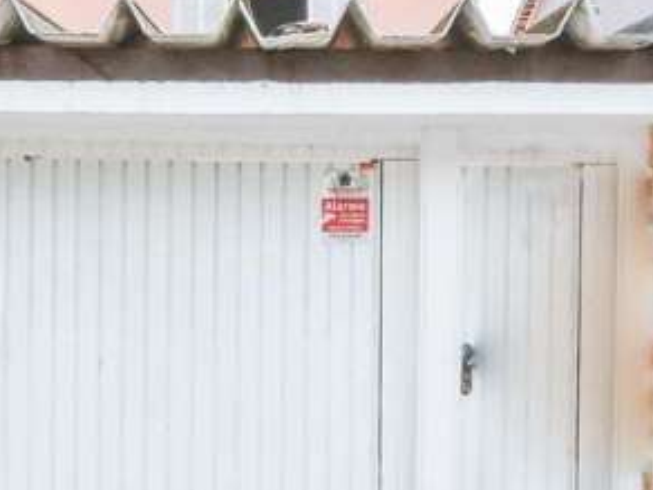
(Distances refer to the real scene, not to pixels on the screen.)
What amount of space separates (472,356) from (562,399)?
615mm

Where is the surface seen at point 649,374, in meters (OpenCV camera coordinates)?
(1.88, 0.75, 6.47)

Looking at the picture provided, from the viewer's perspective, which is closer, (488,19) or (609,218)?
(488,19)

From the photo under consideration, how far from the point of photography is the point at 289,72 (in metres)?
5.43

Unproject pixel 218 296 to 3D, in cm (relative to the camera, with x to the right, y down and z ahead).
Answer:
(-67, 32, 660)

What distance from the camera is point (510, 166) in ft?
21.6

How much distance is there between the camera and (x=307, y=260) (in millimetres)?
6632

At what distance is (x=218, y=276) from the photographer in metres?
6.59

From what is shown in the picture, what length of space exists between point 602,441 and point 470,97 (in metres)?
2.48

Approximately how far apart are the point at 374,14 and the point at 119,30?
12.0 metres

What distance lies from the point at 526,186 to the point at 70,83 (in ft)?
9.34

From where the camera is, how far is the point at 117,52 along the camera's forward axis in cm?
532

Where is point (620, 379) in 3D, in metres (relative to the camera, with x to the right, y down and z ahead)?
(1.75, 0.80, 6.62)

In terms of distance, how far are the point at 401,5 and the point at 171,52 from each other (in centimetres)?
1178

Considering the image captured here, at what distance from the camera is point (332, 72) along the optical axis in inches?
214

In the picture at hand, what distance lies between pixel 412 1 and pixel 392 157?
34.8 feet

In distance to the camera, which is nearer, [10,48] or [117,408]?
[10,48]

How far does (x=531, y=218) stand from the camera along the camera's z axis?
6636 mm

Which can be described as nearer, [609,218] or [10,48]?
[10,48]

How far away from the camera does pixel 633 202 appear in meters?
6.55

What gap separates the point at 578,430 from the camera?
673 centimetres
